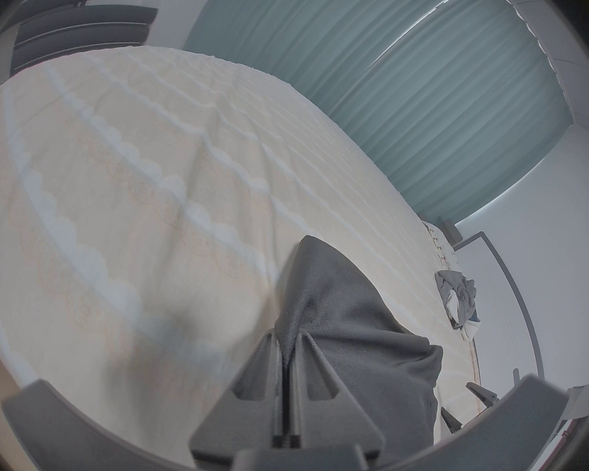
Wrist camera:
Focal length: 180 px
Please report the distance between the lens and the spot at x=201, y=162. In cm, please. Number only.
14.5
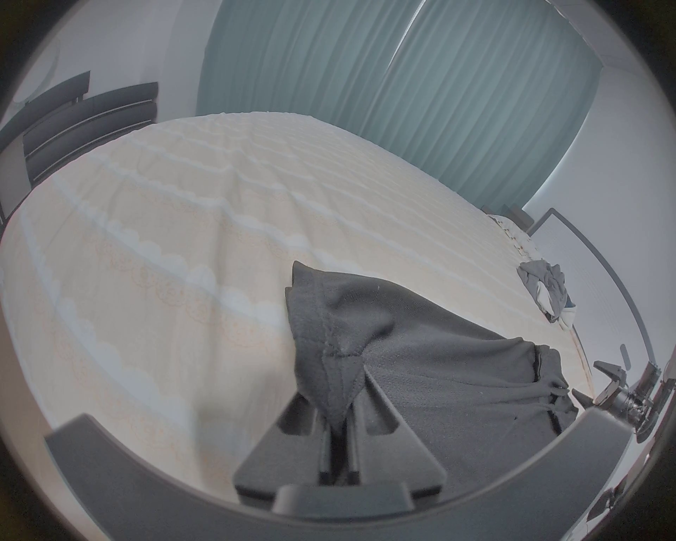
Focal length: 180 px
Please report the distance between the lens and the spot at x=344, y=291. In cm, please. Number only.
13.5
